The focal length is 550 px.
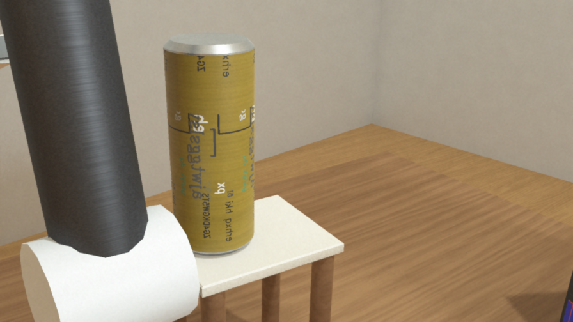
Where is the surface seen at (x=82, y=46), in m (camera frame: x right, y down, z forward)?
(-0.085, -0.048, 0.229)

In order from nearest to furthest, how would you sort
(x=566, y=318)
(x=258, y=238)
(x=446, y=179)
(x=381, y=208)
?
(x=258, y=238)
(x=566, y=318)
(x=381, y=208)
(x=446, y=179)

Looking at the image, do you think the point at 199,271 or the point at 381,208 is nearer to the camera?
the point at 199,271

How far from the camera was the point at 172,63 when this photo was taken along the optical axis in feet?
1.01

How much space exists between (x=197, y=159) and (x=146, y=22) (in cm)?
231.2

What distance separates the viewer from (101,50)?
236 millimetres

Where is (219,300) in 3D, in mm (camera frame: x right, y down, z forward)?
(-41, 84, 330)

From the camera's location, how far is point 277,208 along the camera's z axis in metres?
0.41

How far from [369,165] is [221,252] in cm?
54.2

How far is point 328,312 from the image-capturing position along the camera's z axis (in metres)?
0.39

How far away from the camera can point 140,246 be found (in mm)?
254

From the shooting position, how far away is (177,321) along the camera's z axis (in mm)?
407

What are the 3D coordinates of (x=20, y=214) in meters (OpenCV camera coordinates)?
(-1.122, 0.225, 2.312)

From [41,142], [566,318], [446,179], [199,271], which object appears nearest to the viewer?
[41,142]

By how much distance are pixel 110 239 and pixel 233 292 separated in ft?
1.02

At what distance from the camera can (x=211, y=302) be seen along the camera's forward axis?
0.33m

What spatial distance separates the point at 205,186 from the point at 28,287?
0.357ft

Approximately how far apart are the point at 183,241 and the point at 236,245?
0.09m

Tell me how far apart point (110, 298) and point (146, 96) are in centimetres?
244.1

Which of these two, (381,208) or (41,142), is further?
(381,208)

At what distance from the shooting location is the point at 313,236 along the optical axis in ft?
1.24

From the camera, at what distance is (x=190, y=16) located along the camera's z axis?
8.626 feet
